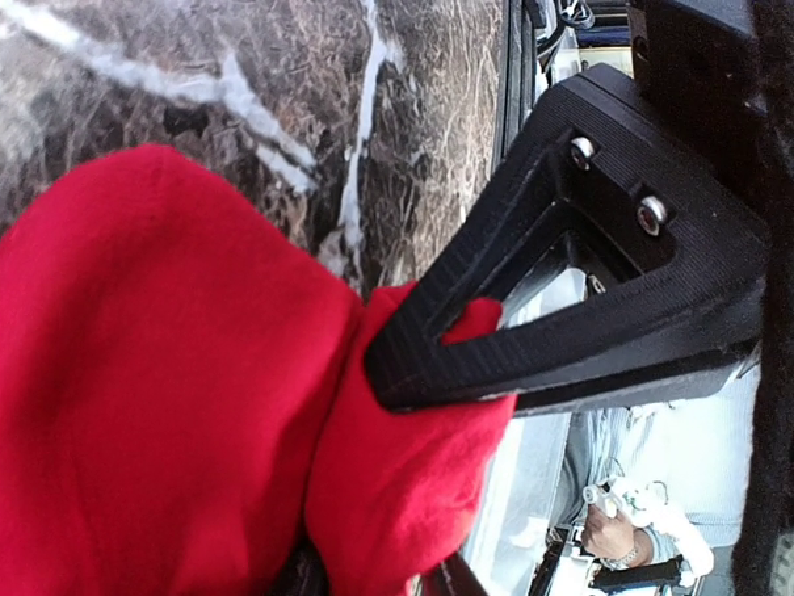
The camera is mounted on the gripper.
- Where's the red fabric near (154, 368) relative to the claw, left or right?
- left
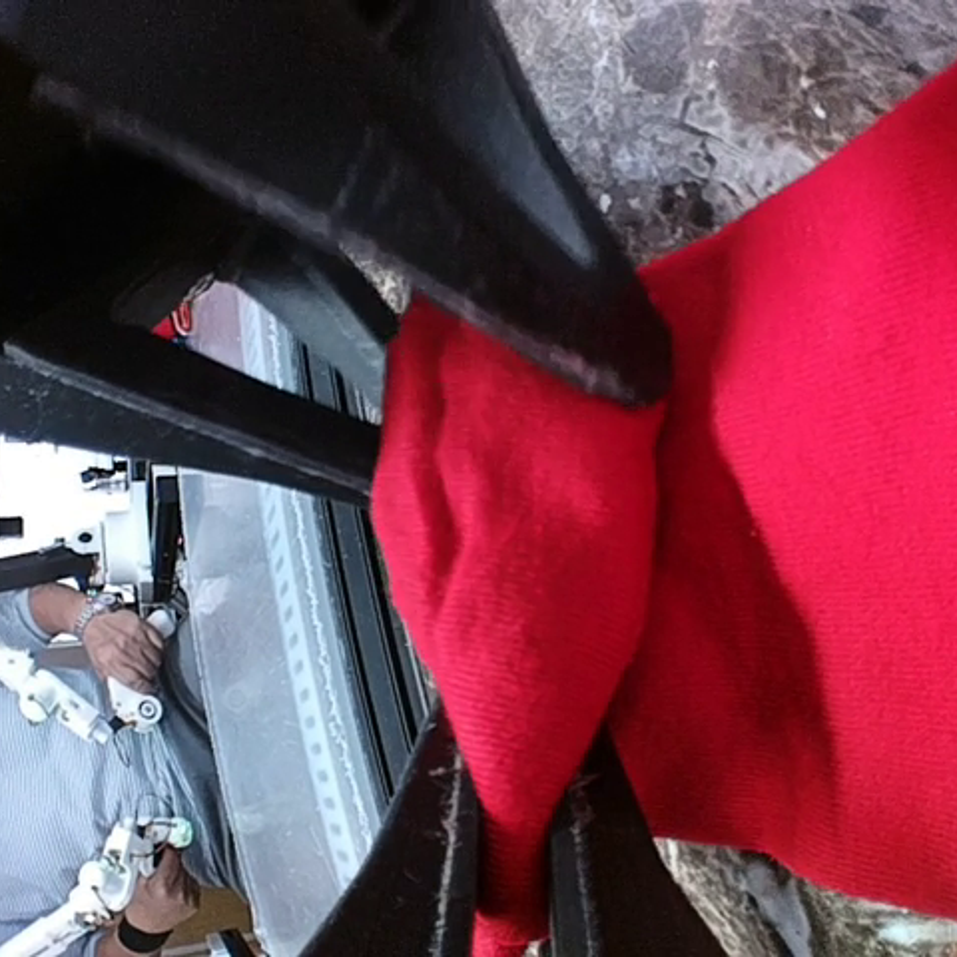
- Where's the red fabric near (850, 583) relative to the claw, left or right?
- right
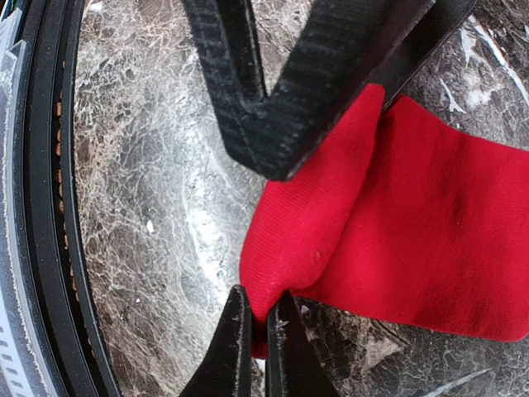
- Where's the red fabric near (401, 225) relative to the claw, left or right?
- right
